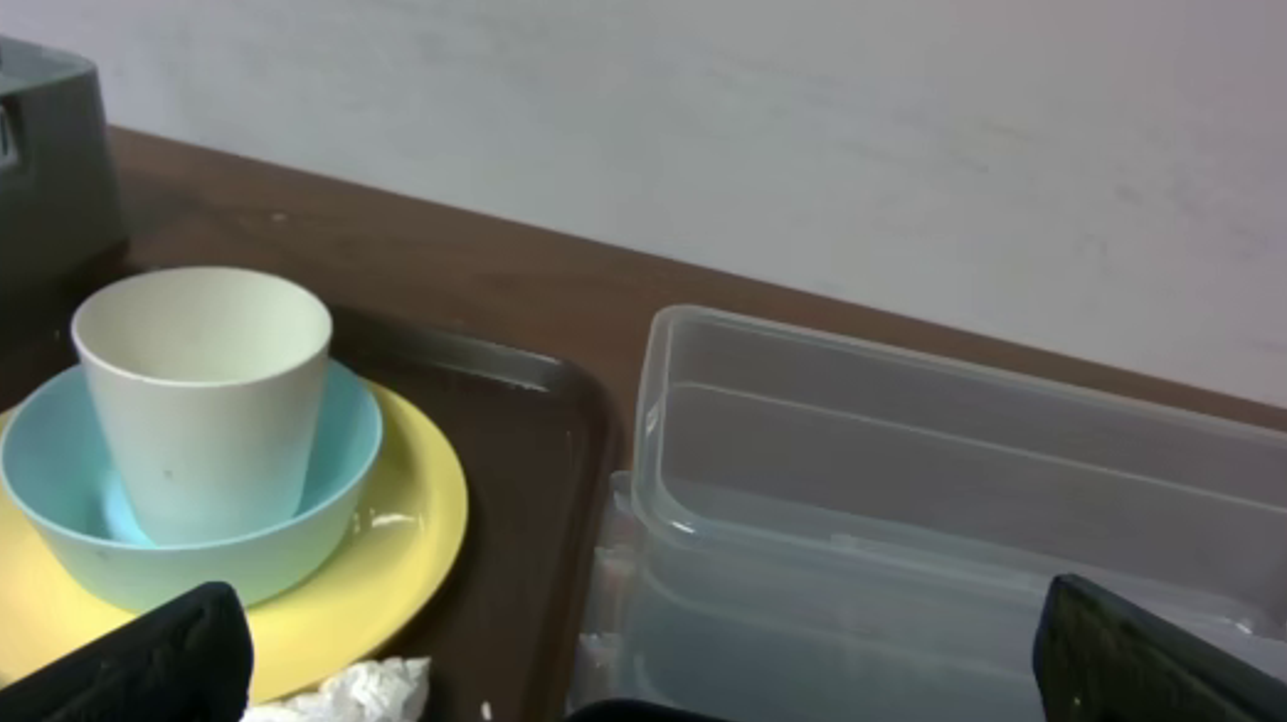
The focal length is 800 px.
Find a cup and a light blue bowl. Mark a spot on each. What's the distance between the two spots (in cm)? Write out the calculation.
Cup: at (203, 338), depth: about 29.2 cm
Light blue bowl: at (55, 464), depth: about 27.8 cm
Offset in the image plane: about 6.3 cm
Depth offset = 29.2 - 27.8 = 1.4 cm
Total distance = sqrt(offset in the image plane^2 + depth offset^2) = sqrt(6.3^2 + 1.4^2) = 6.5 cm
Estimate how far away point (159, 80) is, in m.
0.596
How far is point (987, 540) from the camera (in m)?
0.374
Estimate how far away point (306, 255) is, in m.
0.505
